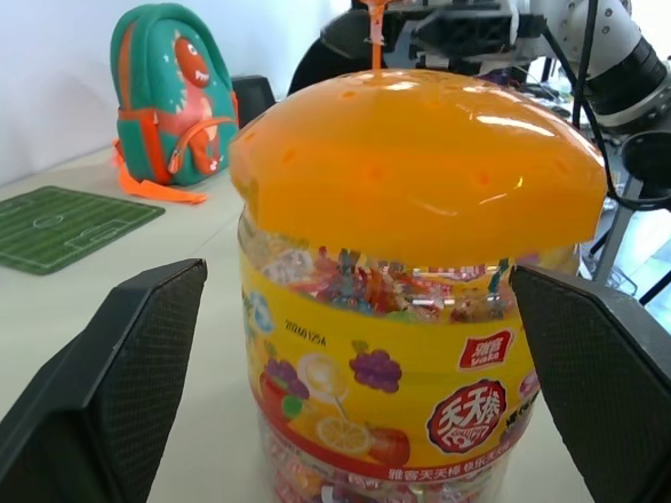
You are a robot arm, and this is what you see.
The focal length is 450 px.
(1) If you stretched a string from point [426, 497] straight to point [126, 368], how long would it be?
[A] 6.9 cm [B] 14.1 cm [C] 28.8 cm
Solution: [B]
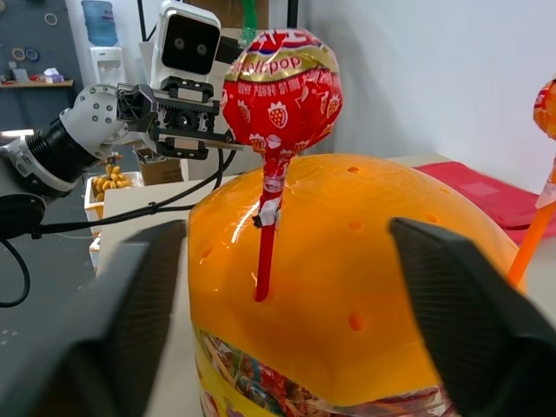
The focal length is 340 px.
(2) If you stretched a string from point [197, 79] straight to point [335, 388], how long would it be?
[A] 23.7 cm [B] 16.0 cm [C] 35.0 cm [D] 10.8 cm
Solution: [A]
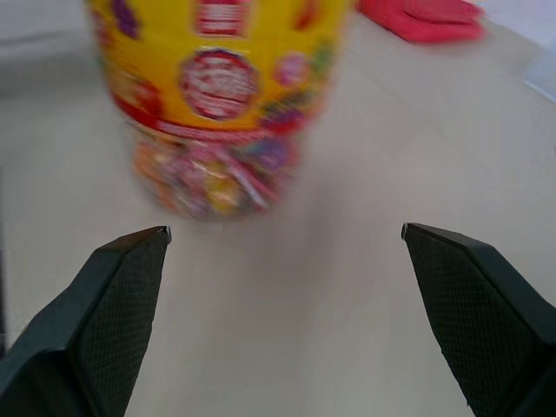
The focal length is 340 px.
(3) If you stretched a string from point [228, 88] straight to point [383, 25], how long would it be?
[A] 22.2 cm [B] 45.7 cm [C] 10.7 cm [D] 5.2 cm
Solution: [B]
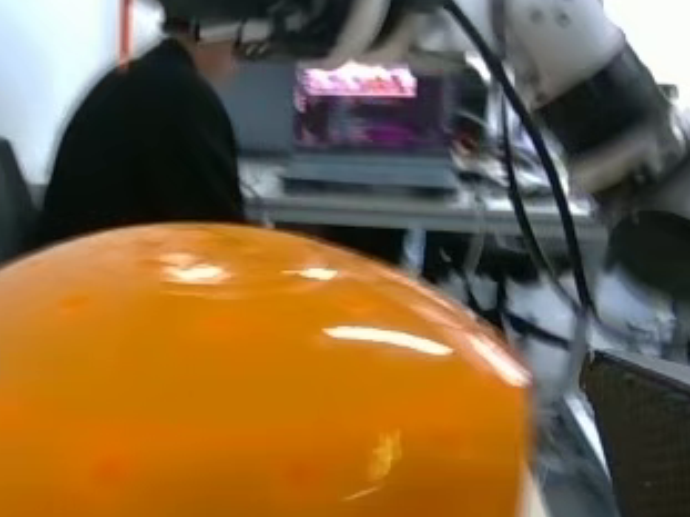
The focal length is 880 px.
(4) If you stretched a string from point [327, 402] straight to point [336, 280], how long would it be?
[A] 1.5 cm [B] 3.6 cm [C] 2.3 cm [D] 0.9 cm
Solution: [B]
